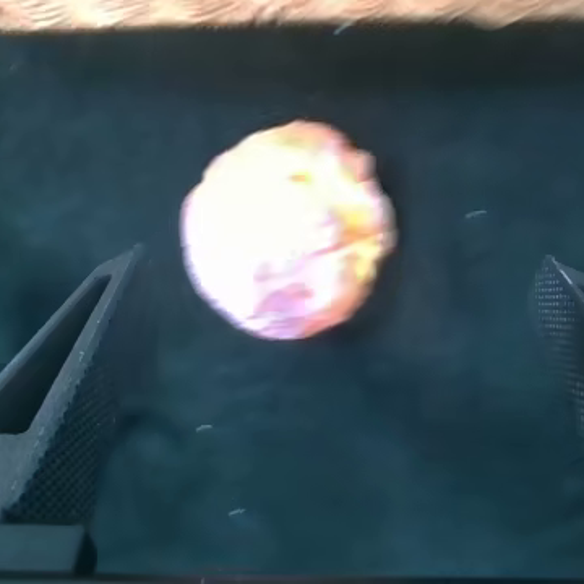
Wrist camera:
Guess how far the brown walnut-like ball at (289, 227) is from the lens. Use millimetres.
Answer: 168 millimetres.
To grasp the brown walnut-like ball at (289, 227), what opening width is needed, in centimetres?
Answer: Maybe 7.5 centimetres.
